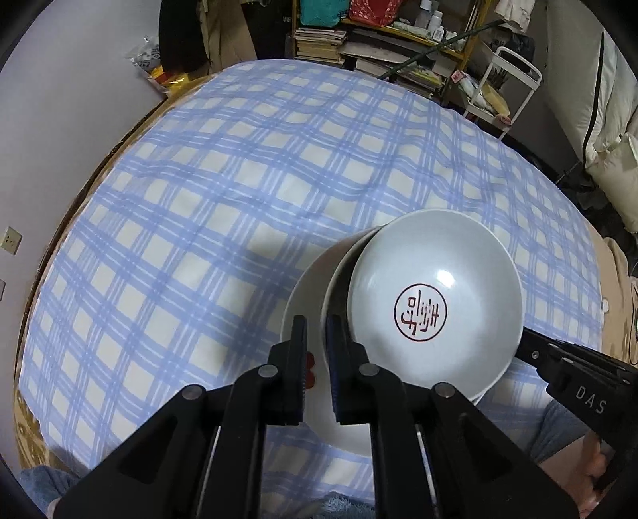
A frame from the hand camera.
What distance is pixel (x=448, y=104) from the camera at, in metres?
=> 0.836
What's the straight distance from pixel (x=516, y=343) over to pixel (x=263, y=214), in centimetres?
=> 22.8
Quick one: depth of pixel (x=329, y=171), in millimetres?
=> 250
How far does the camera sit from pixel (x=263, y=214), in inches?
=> 8.9
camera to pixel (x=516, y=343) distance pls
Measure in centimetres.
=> 10.5
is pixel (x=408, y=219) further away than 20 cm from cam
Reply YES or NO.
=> NO
